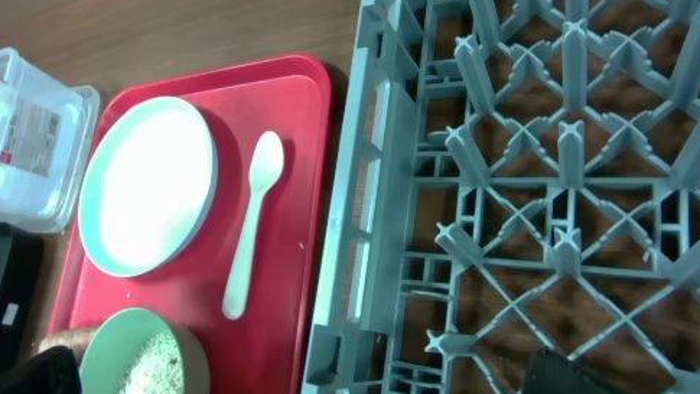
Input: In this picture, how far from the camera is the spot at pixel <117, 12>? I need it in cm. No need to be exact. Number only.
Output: 59
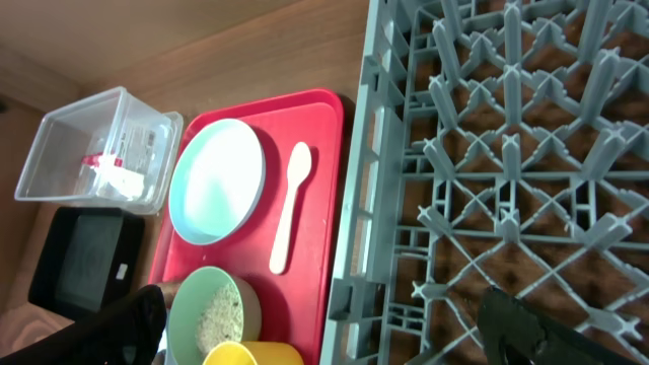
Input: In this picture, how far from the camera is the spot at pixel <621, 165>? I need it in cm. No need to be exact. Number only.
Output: 25
